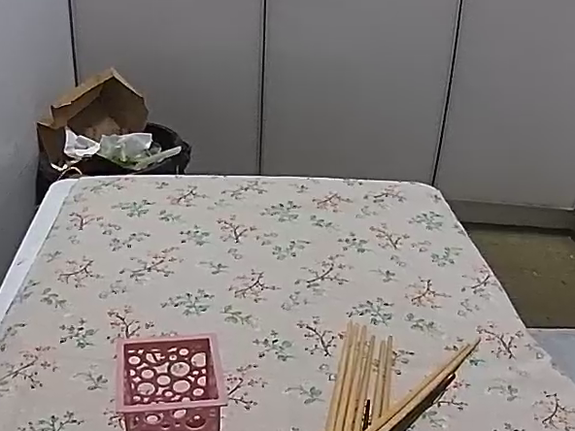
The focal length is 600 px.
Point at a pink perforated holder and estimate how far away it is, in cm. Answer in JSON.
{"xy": [168, 381], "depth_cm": 48.2}
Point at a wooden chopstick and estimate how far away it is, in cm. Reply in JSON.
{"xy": [416, 404], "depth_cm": 52.7}
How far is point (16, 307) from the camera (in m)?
0.637
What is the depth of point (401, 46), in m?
1.130
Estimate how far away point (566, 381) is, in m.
0.554
